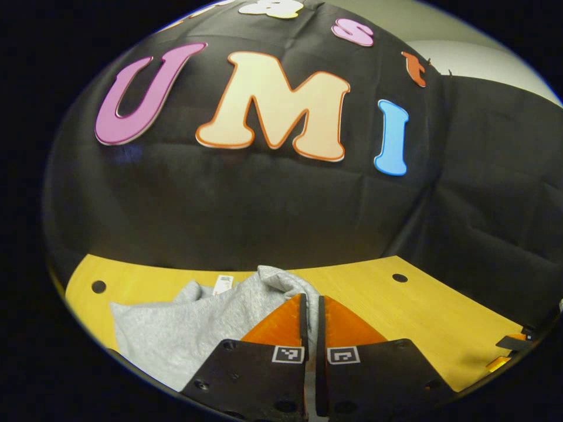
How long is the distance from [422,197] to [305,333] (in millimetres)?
687

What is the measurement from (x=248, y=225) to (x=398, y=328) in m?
0.41

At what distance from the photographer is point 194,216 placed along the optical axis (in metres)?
0.39

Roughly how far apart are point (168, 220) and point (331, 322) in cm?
41.0

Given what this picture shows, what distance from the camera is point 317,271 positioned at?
0.48 m

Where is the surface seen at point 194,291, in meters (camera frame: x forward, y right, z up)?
(0.321, -0.185, -0.178)

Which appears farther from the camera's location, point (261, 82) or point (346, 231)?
point (346, 231)

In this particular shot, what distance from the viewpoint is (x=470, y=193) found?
41.8 cm

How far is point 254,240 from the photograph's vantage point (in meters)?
0.44

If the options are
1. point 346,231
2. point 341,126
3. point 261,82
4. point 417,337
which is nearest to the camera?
point 417,337

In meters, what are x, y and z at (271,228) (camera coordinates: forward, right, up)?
(0.436, -0.023, -0.045)

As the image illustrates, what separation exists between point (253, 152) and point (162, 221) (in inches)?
10.58

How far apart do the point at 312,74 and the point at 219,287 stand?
23.41 inches

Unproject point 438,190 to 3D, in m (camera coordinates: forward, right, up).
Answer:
(0.521, 0.584, 0.094)

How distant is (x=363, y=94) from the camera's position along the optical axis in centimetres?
38.6

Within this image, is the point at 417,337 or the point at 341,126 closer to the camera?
the point at 417,337

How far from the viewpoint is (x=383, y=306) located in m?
0.32

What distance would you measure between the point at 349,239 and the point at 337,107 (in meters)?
0.41

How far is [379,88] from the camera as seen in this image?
0.39 m

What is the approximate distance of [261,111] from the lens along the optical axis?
13.13 inches

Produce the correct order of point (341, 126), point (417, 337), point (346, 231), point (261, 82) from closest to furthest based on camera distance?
point (417, 337) < point (261, 82) < point (341, 126) < point (346, 231)

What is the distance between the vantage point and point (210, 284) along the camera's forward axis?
14.98 inches

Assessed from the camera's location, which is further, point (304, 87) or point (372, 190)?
point (372, 190)
